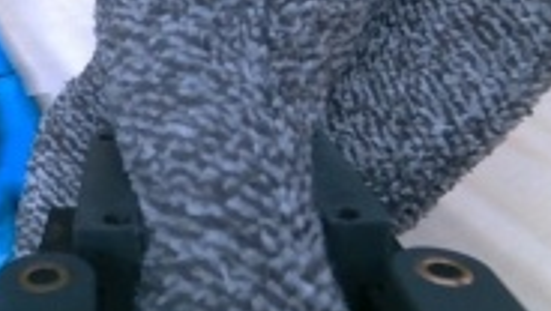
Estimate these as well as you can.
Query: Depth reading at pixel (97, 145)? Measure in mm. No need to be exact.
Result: 88
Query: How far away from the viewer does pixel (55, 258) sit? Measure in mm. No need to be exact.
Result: 69
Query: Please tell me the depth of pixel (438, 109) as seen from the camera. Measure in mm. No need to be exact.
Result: 116
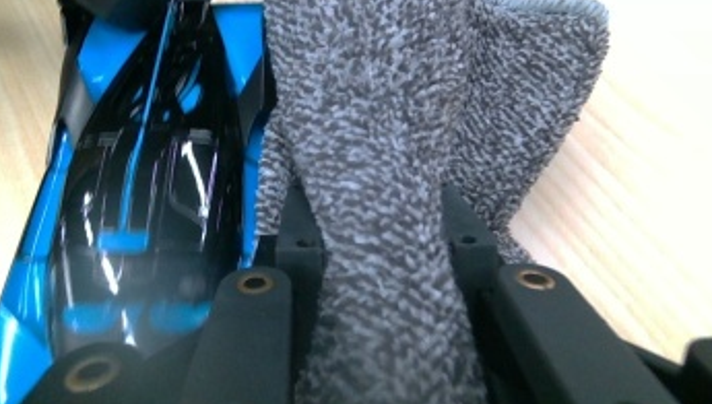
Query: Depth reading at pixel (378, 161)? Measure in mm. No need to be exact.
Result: 77
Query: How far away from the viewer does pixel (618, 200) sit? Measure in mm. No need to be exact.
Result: 142
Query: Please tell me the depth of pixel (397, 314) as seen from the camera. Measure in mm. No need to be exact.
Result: 66
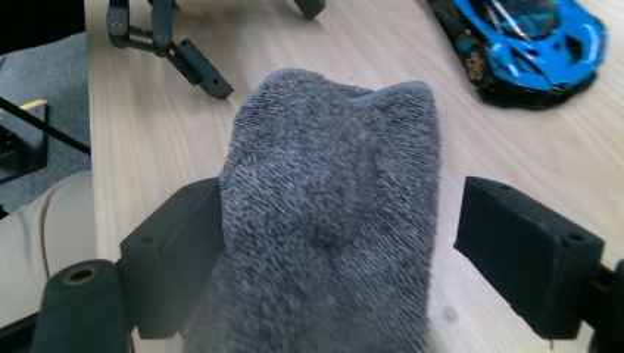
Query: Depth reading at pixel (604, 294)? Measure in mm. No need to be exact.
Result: 61
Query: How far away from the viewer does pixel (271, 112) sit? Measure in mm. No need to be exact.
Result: 144
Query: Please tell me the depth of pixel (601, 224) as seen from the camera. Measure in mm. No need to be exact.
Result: 149
